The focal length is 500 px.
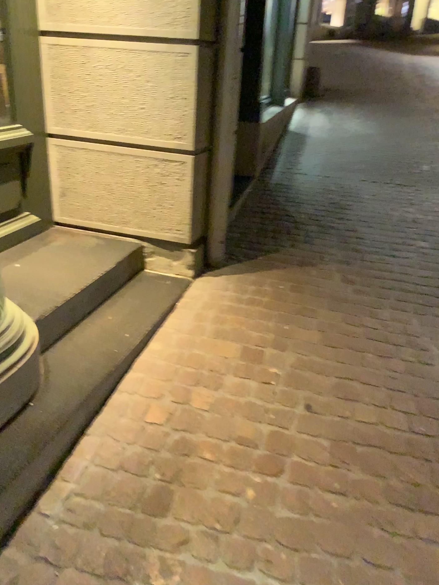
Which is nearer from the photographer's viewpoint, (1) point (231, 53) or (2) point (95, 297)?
(2) point (95, 297)

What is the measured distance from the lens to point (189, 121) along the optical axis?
239 centimetres

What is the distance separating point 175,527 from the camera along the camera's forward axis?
1411 millimetres

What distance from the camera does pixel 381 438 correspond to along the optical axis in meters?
1.76

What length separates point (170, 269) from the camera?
8.82ft

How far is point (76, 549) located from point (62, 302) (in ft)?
3.34

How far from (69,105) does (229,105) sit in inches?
32.6

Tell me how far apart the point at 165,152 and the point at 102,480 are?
1.58 meters

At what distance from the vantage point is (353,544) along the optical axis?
1403 mm

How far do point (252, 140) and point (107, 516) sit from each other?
3643mm

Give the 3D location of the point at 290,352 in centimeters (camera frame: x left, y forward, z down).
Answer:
(-31, 218, 26)

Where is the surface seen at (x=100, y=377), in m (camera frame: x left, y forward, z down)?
(0.45, 1.86, 0.32)

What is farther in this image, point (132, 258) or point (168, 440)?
point (132, 258)

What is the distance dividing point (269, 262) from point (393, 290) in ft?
2.32

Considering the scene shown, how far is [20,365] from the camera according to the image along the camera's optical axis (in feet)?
5.32

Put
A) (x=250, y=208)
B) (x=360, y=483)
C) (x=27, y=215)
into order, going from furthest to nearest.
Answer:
(x=250, y=208)
(x=27, y=215)
(x=360, y=483)

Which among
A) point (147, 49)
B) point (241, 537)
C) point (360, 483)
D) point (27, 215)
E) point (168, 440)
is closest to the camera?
point (241, 537)

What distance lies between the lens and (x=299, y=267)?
2.88m

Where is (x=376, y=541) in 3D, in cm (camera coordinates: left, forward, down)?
(-44, 141, 70)

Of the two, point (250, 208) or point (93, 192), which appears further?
point (250, 208)

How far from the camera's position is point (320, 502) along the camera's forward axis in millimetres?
1516

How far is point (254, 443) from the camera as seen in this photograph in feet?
5.60

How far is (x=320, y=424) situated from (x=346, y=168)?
351 cm
